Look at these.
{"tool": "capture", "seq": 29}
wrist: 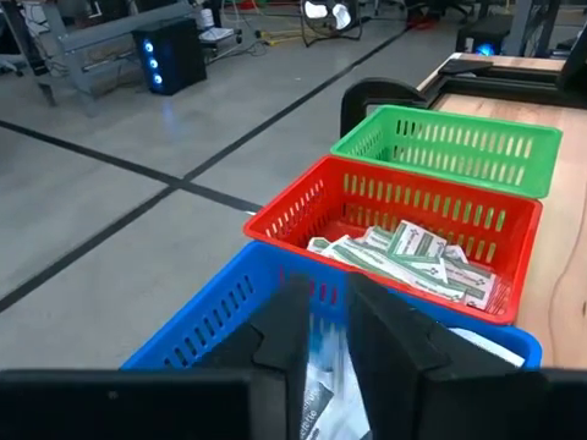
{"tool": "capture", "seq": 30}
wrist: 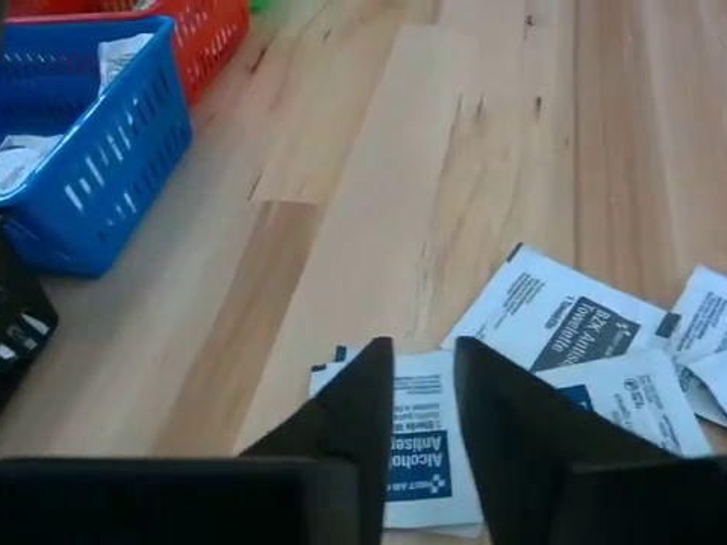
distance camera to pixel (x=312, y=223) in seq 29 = 0.31 metres
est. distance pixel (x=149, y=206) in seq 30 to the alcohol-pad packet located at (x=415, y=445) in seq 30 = 0.16 metres
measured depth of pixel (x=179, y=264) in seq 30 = 0.21 metres
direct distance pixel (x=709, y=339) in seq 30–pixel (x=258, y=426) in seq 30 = 0.14 metres
